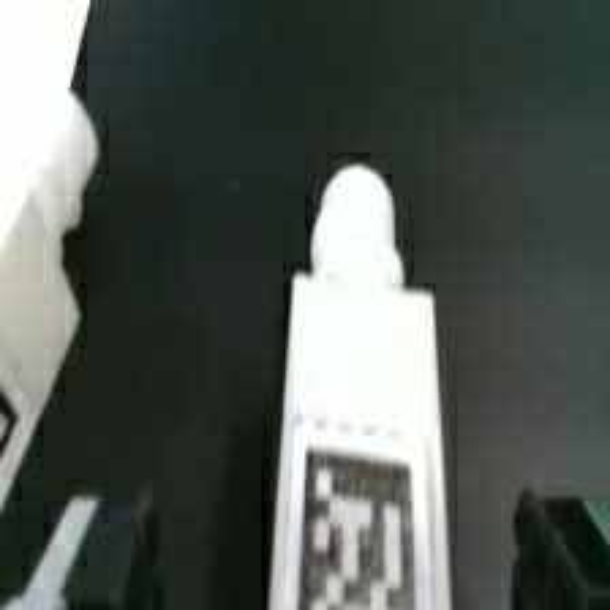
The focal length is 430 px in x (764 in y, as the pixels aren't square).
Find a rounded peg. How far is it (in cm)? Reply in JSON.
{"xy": [358, 224], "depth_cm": 10.5}
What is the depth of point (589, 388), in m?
0.120
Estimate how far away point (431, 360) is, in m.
0.085
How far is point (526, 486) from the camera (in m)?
0.110
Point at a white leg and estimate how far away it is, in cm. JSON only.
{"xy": [360, 409], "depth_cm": 8.1}
